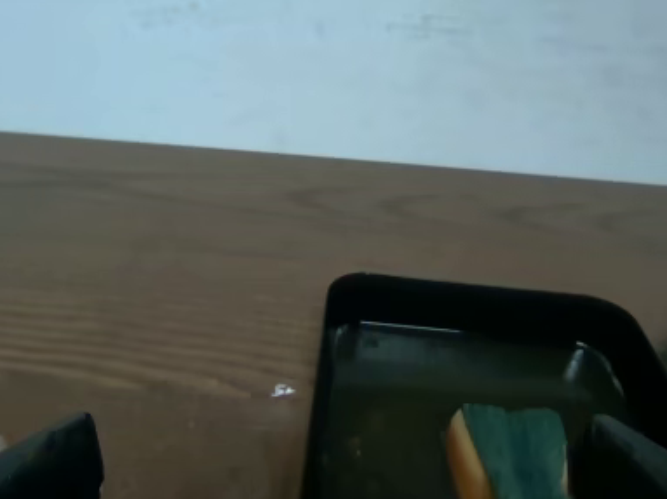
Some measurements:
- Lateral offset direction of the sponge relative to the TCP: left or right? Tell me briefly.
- Easy: right.
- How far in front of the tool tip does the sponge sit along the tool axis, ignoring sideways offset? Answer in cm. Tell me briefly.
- Roughly 12.2 cm ahead of the tips.
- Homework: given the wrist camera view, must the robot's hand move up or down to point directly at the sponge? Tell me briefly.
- In the picture, down.
